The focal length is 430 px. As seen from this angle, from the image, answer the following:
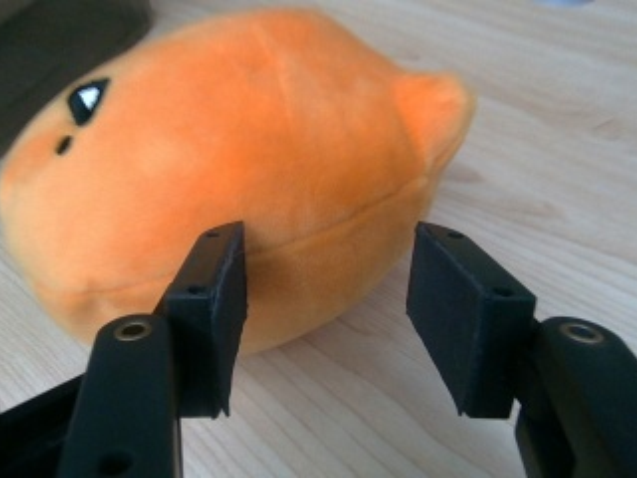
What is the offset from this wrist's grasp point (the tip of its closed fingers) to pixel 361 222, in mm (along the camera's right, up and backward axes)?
(13, 14, -25)

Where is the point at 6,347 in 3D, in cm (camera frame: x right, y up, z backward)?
(-14.1, -4.9, -18.4)

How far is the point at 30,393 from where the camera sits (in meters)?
0.174

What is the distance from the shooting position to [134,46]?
0.950ft

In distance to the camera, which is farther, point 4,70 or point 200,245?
point 4,70

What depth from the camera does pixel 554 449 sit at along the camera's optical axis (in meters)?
0.067

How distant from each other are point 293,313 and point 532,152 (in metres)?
0.152

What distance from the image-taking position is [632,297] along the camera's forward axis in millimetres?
179

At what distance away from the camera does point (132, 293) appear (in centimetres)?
11.6

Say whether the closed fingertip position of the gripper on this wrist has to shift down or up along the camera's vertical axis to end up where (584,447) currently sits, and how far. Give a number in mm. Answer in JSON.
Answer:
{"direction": "down", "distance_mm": 17}

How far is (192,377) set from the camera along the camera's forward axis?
0.243 ft

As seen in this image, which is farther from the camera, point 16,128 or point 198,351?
point 16,128

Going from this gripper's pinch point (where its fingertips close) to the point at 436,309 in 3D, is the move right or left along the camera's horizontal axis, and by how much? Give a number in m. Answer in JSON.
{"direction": "right", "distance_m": 0.025}

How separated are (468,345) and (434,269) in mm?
20

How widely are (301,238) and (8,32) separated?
328mm

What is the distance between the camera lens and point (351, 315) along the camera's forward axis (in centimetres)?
18.2

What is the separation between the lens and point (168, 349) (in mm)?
63

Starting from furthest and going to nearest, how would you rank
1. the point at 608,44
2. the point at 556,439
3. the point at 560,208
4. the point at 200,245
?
the point at 608,44 → the point at 560,208 → the point at 200,245 → the point at 556,439

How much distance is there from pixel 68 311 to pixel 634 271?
211 millimetres

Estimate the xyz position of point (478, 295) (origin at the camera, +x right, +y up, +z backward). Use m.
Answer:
(0.027, -0.010, -0.076)

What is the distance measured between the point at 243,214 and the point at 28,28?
1.013 feet

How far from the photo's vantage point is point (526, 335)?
0.250 ft

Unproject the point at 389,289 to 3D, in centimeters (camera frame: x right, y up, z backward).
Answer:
(3.0, -2.2, -18.7)

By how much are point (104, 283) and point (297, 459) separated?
0.095m

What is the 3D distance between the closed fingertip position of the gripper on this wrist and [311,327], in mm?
51

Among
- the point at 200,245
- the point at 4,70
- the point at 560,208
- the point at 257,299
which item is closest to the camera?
the point at 200,245
